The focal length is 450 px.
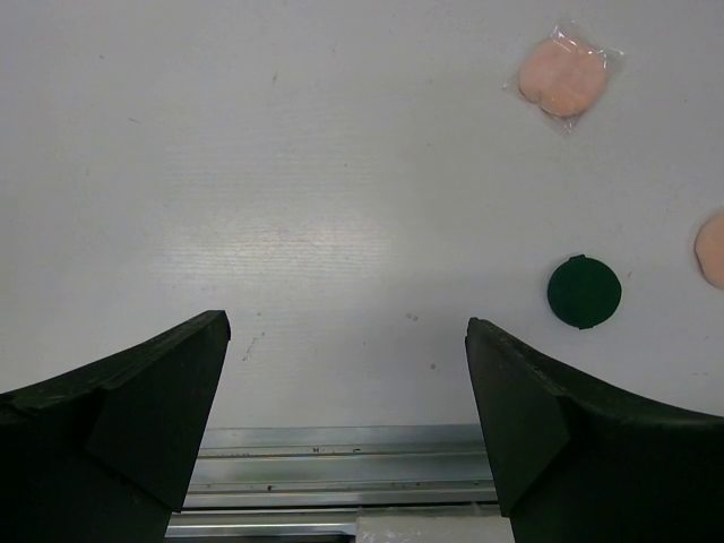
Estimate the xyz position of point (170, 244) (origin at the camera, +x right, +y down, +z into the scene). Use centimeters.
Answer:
(-15.0, -2.4, 34.7)

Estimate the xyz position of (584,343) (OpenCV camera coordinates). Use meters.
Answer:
(0.167, 0.051, 0.332)

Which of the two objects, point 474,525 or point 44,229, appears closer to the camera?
point 474,525

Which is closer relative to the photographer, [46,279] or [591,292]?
[591,292]

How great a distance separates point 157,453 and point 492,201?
11.45 inches

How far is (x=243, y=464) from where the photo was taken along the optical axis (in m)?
0.354

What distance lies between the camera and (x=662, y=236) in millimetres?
328

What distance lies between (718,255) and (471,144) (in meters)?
0.199

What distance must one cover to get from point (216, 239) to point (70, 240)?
0.120 metres

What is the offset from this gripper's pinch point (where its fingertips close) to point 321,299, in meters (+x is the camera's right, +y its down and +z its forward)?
(-0.025, 0.001, 0.192)

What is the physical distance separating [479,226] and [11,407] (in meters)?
0.309

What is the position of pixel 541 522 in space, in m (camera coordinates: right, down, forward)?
(0.036, 0.049, 0.088)

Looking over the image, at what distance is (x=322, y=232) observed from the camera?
1.119ft

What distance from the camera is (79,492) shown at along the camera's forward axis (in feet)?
0.242

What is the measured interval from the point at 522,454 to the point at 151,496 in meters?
0.083

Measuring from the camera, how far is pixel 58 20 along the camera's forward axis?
35.1 centimetres

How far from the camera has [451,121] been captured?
1.100ft

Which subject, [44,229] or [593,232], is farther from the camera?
[44,229]

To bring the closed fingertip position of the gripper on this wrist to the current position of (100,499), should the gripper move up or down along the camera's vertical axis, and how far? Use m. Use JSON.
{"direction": "down", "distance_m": 0.024}

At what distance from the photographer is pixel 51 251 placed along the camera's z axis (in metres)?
0.352

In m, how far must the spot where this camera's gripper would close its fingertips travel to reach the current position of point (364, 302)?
0.191

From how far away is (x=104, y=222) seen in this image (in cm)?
35.0

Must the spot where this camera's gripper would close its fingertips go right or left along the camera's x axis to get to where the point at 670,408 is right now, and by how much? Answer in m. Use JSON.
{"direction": "right", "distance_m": 0.059}

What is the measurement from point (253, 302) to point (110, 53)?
0.751ft

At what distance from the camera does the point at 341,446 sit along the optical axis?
13.63 inches
